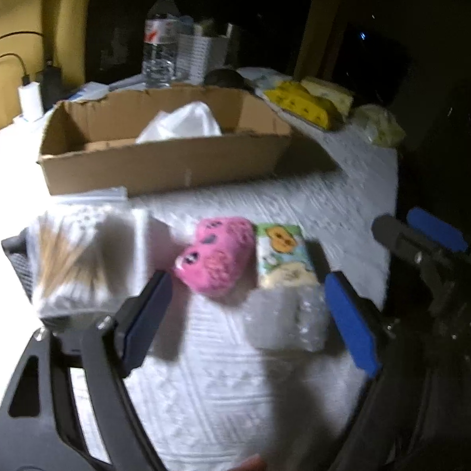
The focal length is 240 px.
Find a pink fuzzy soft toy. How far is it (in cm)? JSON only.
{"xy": [209, 266], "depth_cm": 16.5}
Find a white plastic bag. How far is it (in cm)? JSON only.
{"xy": [192, 120], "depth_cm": 25.2}
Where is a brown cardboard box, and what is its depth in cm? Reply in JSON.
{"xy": [90, 144], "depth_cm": 26.1}
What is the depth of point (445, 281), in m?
0.077
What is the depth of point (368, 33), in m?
1.357
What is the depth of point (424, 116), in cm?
158.3
